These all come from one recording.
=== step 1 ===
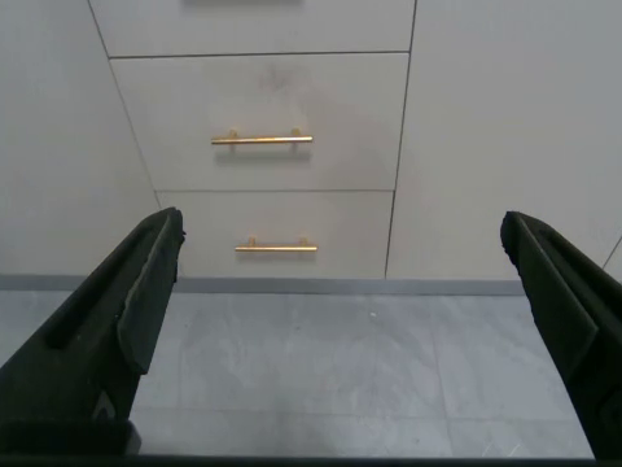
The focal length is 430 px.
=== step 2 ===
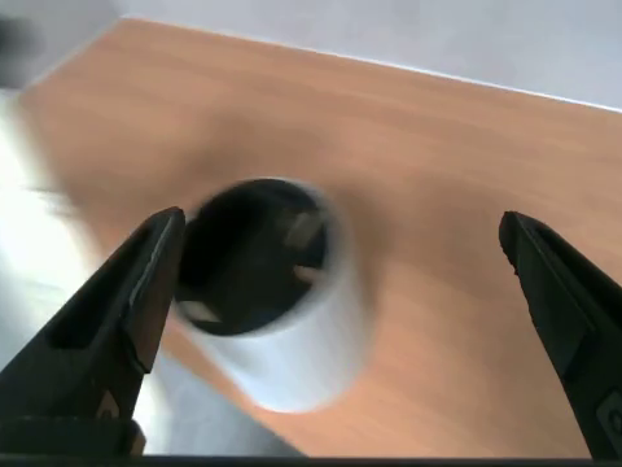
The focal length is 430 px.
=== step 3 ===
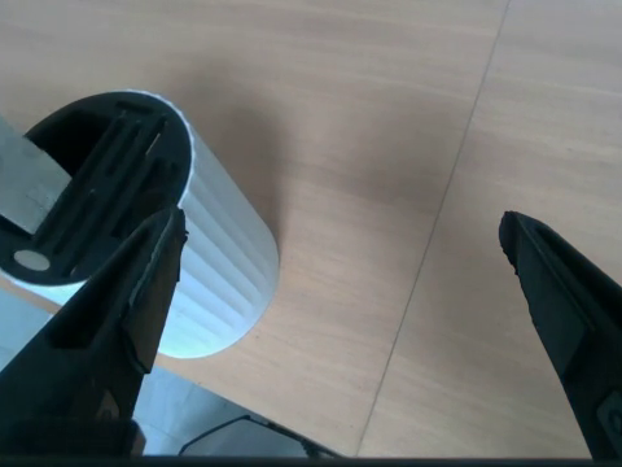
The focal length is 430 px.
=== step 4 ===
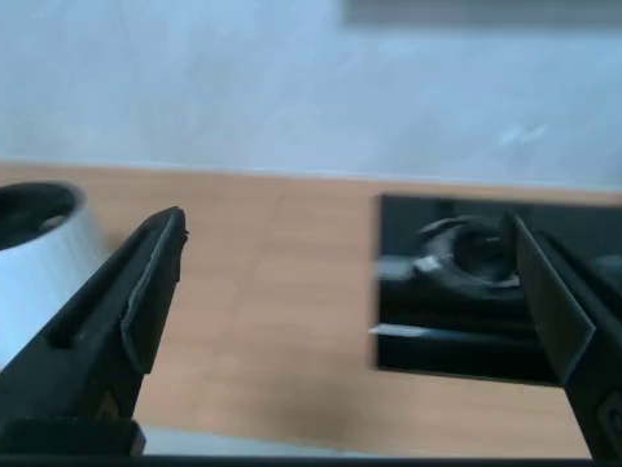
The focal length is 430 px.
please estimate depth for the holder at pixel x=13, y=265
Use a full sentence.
The holder at pixel x=13, y=265 sits 0.389 m from the camera.
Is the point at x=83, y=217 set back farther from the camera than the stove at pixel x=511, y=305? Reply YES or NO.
NO
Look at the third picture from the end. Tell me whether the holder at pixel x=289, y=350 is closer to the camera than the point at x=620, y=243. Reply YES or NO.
YES
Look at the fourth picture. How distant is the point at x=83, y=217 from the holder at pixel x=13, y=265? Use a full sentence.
The holder at pixel x=13, y=265 and the point at x=83, y=217 sit about 0.085 m from each other.
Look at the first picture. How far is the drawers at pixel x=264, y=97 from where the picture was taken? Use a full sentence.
The drawers at pixel x=264, y=97 sits 0.596 m from the camera.
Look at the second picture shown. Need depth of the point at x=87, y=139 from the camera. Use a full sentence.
The point at x=87, y=139 has a depth from the camera of 0.874 m.
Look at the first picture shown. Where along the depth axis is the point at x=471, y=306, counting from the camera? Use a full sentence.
The distance between the lens and the point at x=471, y=306 is 0.902 m.
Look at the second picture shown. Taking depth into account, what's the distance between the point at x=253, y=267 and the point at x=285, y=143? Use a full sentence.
As the crow flies, the point at x=253, y=267 to the point at x=285, y=143 is 0.438 m.
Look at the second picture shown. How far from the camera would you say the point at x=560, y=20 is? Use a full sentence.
The point at x=560, y=20 is at a depth of 0.527 m.
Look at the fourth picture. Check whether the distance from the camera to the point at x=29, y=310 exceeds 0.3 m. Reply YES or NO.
YES
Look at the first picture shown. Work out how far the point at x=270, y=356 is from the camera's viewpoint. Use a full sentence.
The point at x=270, y=356 appears at a camera distance of 0.848 m.
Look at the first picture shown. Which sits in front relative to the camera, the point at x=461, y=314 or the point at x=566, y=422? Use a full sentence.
From the camera's viewpoint, the closer of the point at x=461, y=314 and the point at x=566, y=422 is the point at x=566, y=422.
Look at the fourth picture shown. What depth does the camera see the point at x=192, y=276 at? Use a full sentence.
The estimated depth of the point at x=192, y=276 from the camera is 0.645 m.
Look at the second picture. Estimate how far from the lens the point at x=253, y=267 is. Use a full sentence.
The estimated depth of the point at x=253, y=267 from the camera is 0.340 m.
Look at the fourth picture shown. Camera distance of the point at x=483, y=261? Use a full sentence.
The point at x=483, y=261 sits 0.646 m from the camera.
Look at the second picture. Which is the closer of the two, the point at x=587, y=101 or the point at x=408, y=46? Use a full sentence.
Between the point at x=587, y=101 and the point at x=408, y=46, the one closer to the camera is the point at x=587, y=101.
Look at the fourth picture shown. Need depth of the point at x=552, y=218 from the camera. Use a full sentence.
Measured from the camera, the point at x=552, y=218 is 0.746 m away.
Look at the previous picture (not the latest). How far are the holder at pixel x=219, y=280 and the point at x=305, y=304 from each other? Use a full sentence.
The direct distance between the holder at pixel x=219, y=280 and the point at x=305, y=304 works out to 0.120 m.
